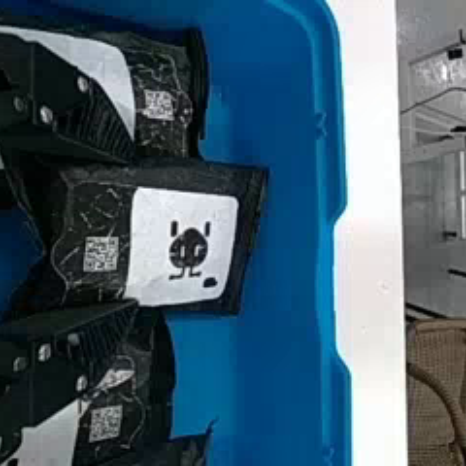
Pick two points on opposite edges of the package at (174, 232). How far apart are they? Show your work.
True size ~ 10.8 cm
Edges: (37, 235), (254, 231)
Size in the image = sqrt((254 - 37)**2 + (235 - 231)**2) = 217 px
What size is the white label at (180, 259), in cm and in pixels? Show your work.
True size ~ 5.4 cm
Edges: (176, 304), (186, 193)
Size in the image = sqrt((186 - 176)**2 + (304 - 193)**2) = 111 px
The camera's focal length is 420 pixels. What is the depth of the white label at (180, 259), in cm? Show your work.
Depth = focal length * true size / size in the image = 420 * 5.4 / 111 = 20.4 cm
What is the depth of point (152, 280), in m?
0.19
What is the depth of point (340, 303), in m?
0.35
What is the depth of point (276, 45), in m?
0.24
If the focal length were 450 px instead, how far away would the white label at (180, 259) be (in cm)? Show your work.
Depth = focal length * true size / size in the image = 450 * 5.4 / 111 = 21.9 cm
